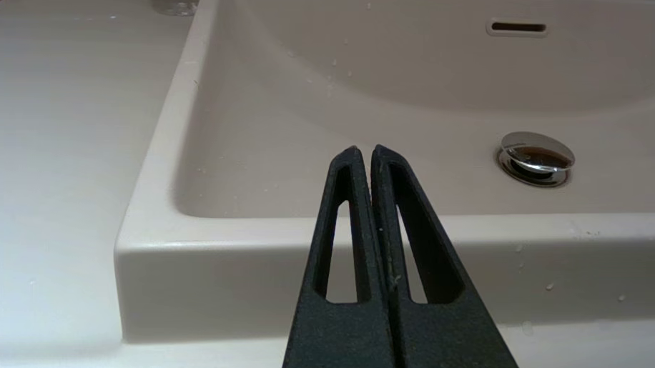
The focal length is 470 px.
Can you tell if the spot at pixel (x=346, y=86) is closer to the camera than the spot at pixel (x=96, y=339)?
Answer:
No.
Work out which of the spot at pixel (x=356, y=26) and the spot at pixel (x=645, y=224) is closer to the camera.
Answer:
spot at pixel (x=645, y=224)
Is distance camera to the spot at pixel (x=221, y=266) smaller than 10 cm?
Answer:
No.
nearer the camera? the spot at pixel (x=56, y=295) or the spot at pixel (x=247, y=2)
Answer:
spot at pixel (x=56, y=295)
How far apart, point to point, are the spot at pixel (x=356, y=26) and the spot at pixel (x=645, y=224), in cm?
Answer:
33.5
